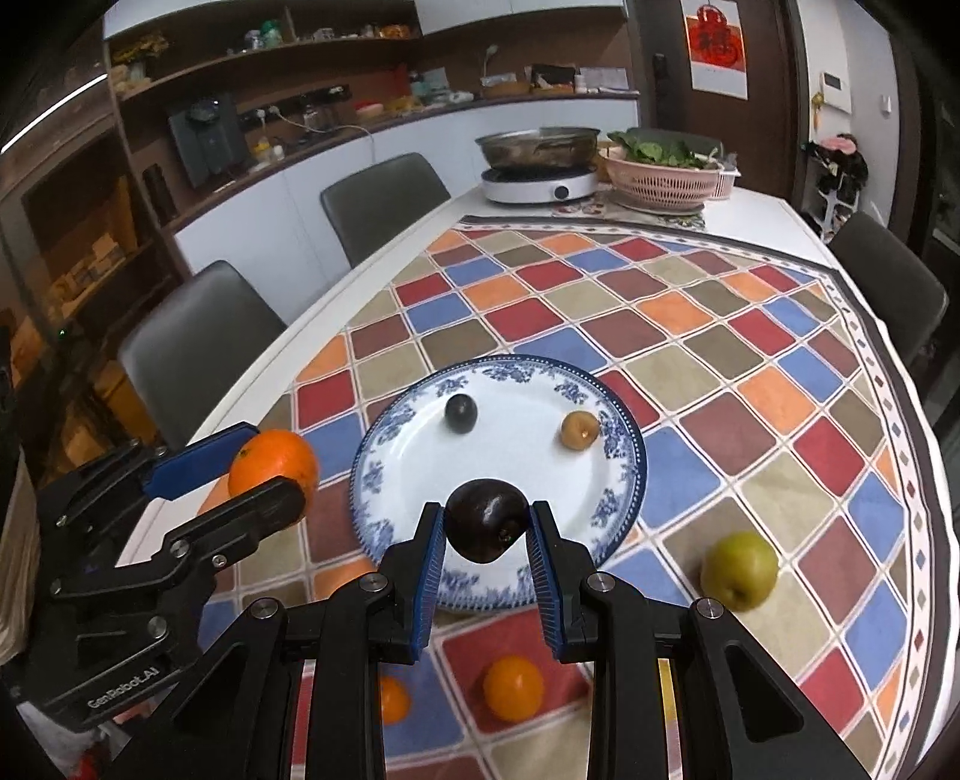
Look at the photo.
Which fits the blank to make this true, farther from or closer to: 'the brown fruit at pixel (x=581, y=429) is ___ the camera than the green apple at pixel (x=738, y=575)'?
farther from
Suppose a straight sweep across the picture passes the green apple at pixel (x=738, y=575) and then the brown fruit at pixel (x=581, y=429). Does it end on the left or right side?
left
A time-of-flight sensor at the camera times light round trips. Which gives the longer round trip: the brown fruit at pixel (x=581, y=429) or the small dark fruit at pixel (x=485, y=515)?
the brown fruit
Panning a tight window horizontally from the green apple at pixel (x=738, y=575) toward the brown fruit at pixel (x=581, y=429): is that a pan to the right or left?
left
